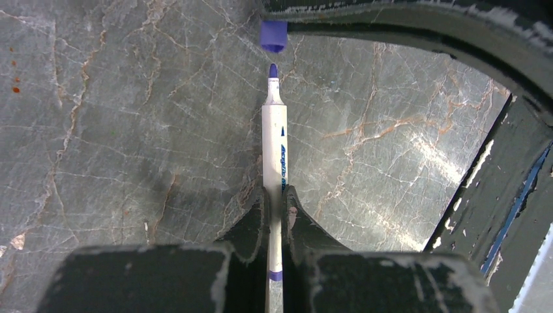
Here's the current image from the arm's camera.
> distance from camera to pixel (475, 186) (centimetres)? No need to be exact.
22 centimetres
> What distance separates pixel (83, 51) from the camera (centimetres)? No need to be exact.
12 centimetres
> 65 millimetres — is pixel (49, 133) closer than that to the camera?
no
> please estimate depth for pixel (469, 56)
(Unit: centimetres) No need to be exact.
9 centimetres
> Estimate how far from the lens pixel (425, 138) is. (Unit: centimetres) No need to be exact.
20 centimetres
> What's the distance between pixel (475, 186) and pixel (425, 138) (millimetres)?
67 millimetres
